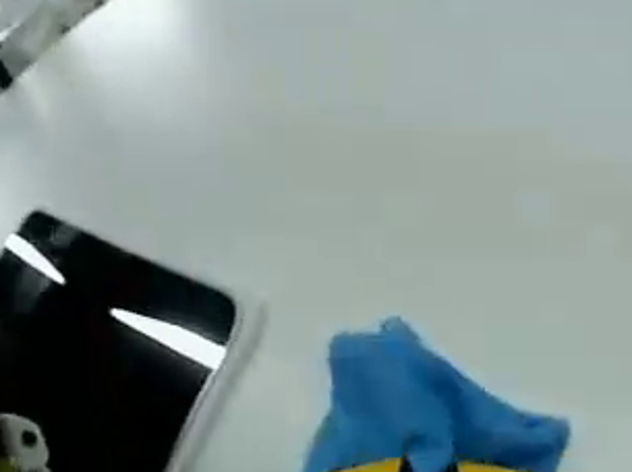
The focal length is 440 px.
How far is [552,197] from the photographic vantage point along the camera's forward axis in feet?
0.566

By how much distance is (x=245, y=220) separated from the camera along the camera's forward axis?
0.211 m

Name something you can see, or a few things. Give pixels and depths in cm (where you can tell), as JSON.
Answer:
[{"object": "blue cleaning cloth", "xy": [427, 408], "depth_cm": 11.0}, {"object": "dark rectangular mirror", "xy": [75, 394]}]

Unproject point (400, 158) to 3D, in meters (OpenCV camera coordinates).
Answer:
(0.041, -0.038, 0.210)

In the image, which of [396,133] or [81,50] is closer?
[396,133]

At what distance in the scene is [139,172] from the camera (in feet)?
0.878

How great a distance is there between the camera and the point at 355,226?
0.624 feet

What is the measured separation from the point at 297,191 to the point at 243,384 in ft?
0.320

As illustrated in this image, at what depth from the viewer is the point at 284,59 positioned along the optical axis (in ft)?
1.022

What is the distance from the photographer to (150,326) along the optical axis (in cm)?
18.0

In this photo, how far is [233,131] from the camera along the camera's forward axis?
0.869 feet

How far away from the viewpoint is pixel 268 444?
0.459ft

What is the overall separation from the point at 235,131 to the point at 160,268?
104mm

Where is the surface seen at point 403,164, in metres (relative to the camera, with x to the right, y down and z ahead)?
(0.041, -0.035, 0.207)

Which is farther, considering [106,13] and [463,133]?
[106,13]

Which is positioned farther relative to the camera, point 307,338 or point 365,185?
point 365,185

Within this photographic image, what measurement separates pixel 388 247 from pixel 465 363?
59 millimetres

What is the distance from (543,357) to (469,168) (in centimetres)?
9.8
